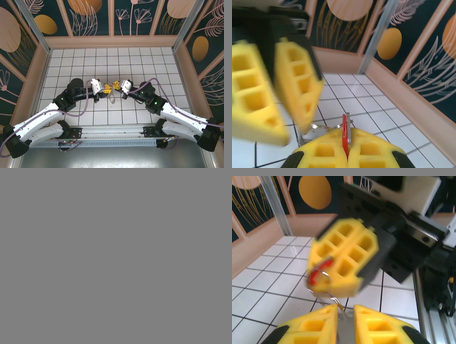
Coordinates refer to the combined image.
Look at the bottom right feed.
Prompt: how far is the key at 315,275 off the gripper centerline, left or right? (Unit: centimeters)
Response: Left by 2.1 cm

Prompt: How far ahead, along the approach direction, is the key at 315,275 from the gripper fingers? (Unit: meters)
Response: 0.013 m

